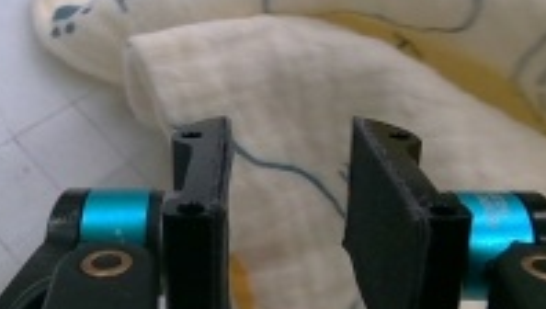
How do the cloth at (x=506, y=42) and pixel (x=450, y=219) compare, which is closer to the camera? Return JSON.
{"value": "pixel (x=450, y=219)"}

Is pixel (x=511, y=304) further away from the camera than pixel (x=17, y=108)? Return JSON.
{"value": false}

What is the true 3D distance from pixel (x=249, y=235) to the cloth at (x=506, y=42) (centimetres)? Return JSON.
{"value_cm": 8.5}

Give me the range from the camera to pixel (x=56, y=53). Give it in centimetres. Return JSON.
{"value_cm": 17.2}

I'd like the distance from the camera to pixel (x=158, y=285). Give it in centimetres. Return JSON.
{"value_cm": 7.0}

From the camera's point of view, which is nearer: pixel (x=249, y=235) or pixel (x=213, y=216)? Return JSON.
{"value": "pixel (x=213, y=216)"}

Measure the straight-line distance from pixel (x=450, y=219) to pixel (x=213, y=216). Give it in centimetres. Return JSON.
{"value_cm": 2.9}

